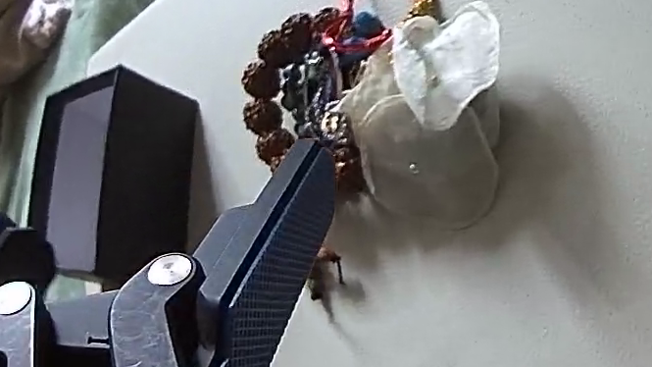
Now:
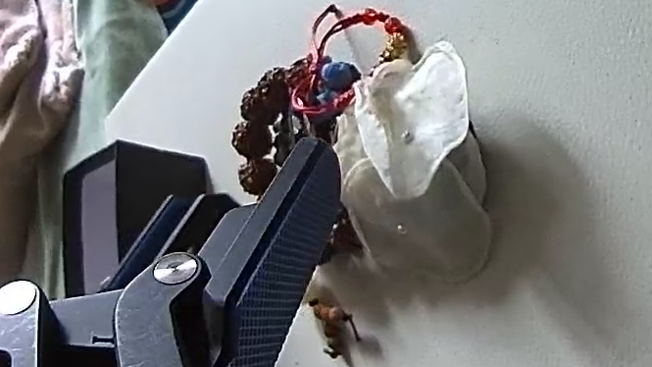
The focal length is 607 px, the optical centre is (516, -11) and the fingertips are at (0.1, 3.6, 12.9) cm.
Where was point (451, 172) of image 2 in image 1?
[471, 117]
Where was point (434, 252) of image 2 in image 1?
[439, 196]
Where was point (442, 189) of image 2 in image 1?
[461, 131]
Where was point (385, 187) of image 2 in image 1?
[413, 119]
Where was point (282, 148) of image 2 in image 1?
[291, 94]
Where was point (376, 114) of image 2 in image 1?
[414, 50]
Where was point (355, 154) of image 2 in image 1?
[381, 91]
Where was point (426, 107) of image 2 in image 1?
[456, 56]
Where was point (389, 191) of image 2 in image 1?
[417, 122]
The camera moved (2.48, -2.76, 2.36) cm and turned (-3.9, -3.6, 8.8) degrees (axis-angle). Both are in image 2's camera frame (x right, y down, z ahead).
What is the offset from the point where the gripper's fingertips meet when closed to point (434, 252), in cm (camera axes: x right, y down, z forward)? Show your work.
Same point in image 1: (439, 196)
Lens distortion: too large to triangulate
Depth ≈ 19.5 cm
Right of the camera ≈ -2.8 cm
Down from the camera ≈ 9.1 cm
Offset = (right, down, depth) − fingertips = (-2.8, 9.1, 19.5) − (0.1, 3.6, 12.9) = (-2.9, 5.5, 6.6) cm
Between the fingers? no
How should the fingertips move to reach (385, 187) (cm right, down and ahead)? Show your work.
Same point in image 1: (413, 119)
Lens distortion: small
With the camera's turn undone = (413, 119) rotated by (3.9, 3.6, -8.8) degrees = (470, 87)
Parallax in y = 87 − 187 = -100 px
Pixels from centre = 87 − (-11) = 98 px
Depth = (focal length × move down − pixels from centre × move ahead) ÷ parallax = (607 × (-2.76) − 98 × 2.36) ÷ (-100) = (-1675.32 − 231.28) ÷ (-100) = -1906.6 ÷ (-100) = 19.1 cm
Right of the camera ≈ -4.4 cm
Down from the camera ≈ 6.6 cm
Offset = (right, down, depth) − fingertips = (-4.4, 6.6, 19.1) − (0.1, 3.6, 12.9) = (-4.5, 3.0, 6.2) cm
Between the fingers? no
